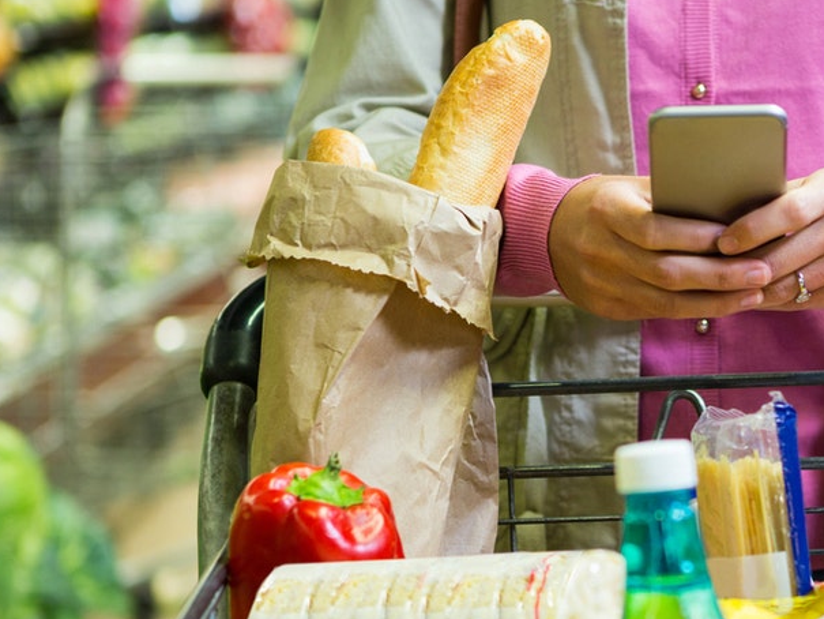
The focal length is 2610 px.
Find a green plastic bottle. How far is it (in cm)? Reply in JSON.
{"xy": [662, 584], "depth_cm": 108.7}
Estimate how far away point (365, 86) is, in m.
1.52
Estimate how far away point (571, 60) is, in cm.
151.8
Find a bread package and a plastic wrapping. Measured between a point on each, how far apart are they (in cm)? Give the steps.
Bread package: pixel (395, 302), depth ~ 127.9 cm
Plastic wrapping: pixel (443, 603), depth ~ 109.7 cm
Gap across the image ~ 13.9 cm
Depth gap = 127.9 - 109.7 = 18.2 cm
Distance = sqrt(gap across the image**2 + depth gap**2) = sqrt(13.9**2 + 18.2**2) = 22.9 cm
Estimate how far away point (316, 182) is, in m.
1.26
